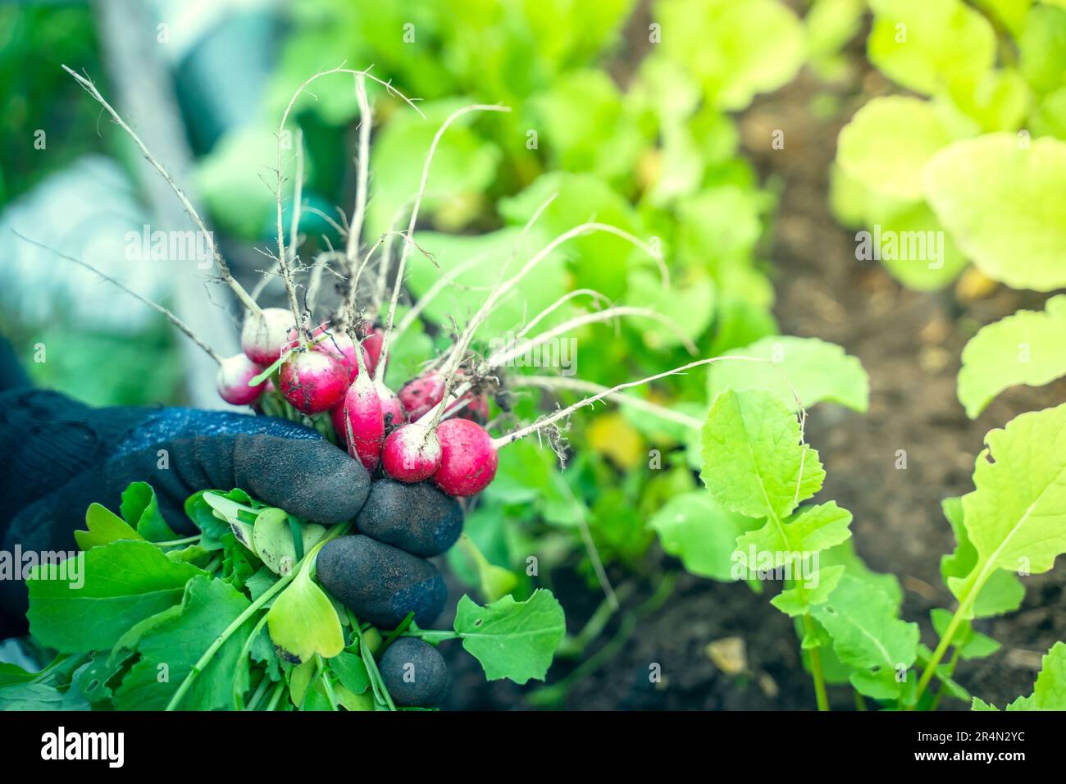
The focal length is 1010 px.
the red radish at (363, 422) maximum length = 3.0 cm.
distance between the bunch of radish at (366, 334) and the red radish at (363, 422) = 3.0 cm.
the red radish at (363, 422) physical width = 1.5 cm.
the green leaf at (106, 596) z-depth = 30.8 cm.
